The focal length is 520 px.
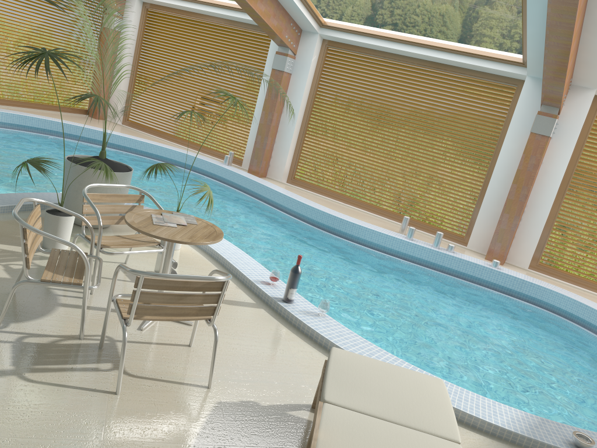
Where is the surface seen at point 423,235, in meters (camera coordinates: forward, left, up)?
(9.33, -2.26, -0.22)

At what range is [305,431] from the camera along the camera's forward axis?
117 inches

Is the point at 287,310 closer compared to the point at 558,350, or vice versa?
the point at 287,310

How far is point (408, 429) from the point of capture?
8.17 ft

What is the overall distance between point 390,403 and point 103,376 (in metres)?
1.63

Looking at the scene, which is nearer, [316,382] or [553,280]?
[316,382]

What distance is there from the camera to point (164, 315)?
297 cm

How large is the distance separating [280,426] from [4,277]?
2.36 meters

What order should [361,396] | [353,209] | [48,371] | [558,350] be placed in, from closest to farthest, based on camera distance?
[361,396] < [48,371] < [558,350] < [353,209]

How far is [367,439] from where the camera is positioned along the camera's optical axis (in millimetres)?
2310

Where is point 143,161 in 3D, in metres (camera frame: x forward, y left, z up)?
(10.65, 3.20, 1.29)

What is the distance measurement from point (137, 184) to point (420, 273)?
4.84 meters

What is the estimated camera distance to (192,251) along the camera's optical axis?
17.7ft

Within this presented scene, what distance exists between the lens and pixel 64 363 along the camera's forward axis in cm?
301

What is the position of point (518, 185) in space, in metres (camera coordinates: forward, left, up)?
(8.40, -3.57, 0.62)

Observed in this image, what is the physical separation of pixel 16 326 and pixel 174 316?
1.09 m

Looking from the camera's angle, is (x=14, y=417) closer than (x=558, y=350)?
Yes

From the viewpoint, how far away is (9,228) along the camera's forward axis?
186 inches

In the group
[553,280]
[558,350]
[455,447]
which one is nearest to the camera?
[455,447]

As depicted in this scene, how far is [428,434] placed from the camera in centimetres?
249

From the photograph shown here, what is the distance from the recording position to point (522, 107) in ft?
28.0

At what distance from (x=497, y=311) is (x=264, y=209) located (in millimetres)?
4251

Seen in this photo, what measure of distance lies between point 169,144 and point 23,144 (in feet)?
10.9
